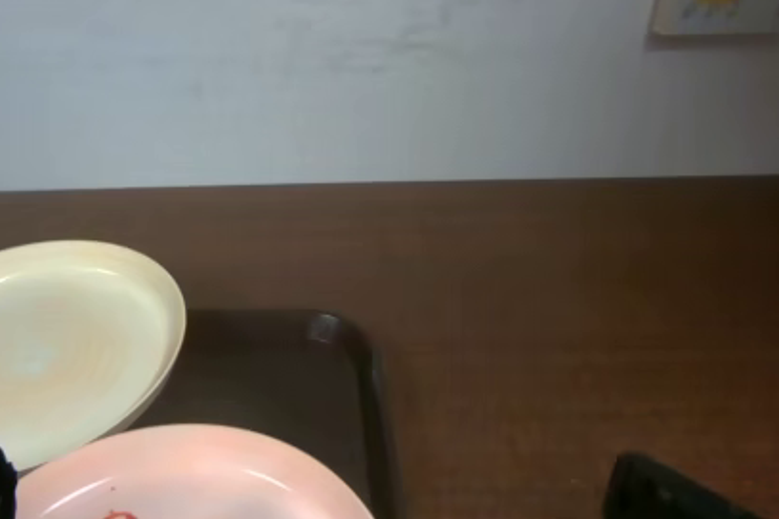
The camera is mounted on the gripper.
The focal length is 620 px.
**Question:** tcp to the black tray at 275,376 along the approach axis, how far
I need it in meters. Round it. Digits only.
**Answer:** 0.23

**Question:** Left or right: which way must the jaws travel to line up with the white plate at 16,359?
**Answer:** left

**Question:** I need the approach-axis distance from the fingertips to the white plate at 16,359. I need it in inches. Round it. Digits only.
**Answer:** 9

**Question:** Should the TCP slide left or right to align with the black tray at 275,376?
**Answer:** left

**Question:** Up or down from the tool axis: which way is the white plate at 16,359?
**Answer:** down

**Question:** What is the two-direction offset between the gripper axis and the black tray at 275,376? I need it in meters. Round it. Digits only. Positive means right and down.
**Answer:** -0.02, 0.15

